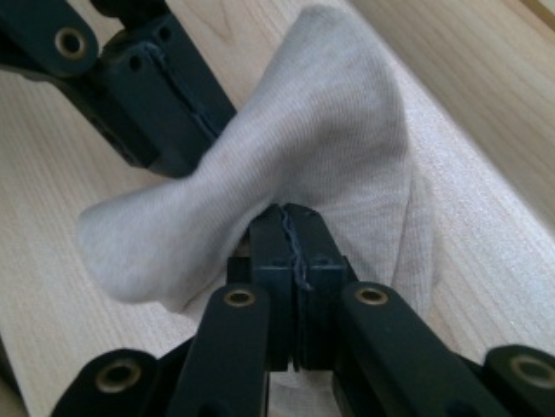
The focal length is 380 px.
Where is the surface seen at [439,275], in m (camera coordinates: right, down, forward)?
(0.048, 0.020, 0.115)

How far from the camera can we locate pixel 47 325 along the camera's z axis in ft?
0.40

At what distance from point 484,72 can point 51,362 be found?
0.567 feet

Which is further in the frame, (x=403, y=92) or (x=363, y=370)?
(x=403, y=92)

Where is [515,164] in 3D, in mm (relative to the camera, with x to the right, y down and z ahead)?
(73, -14, 121)

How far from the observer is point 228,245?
0.08m

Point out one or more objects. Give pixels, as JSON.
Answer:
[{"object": "sock", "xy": [316, 138]}]

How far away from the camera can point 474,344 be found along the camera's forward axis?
0.361 feet

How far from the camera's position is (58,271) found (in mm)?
126

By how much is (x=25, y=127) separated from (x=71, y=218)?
0.148 feet

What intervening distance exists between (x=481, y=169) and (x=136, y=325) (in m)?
0.12

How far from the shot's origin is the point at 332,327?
65mm

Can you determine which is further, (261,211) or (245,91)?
(245,91)

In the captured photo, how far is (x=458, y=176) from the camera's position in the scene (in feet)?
0.40

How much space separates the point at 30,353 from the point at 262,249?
0.344 ft

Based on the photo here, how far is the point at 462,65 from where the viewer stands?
5.10 inches

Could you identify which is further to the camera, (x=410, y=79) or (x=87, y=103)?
(x=410, y=79)

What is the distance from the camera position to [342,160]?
8.4 centimetres
